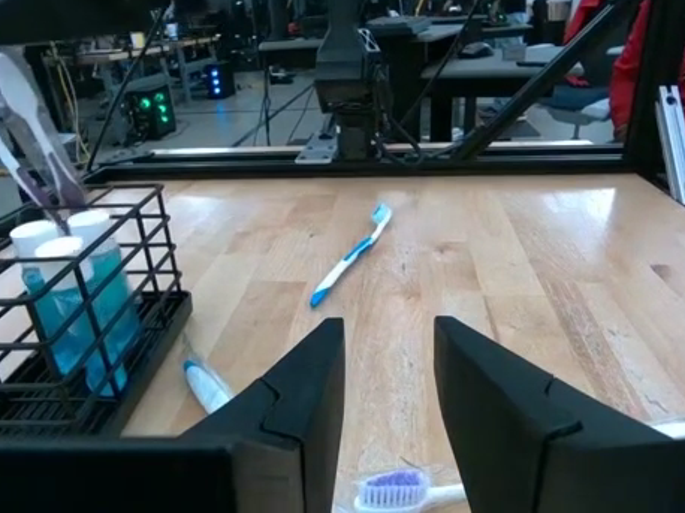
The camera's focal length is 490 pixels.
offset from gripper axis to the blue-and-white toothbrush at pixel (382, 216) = right 1 in, down 3 in
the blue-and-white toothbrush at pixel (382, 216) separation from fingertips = 16 in
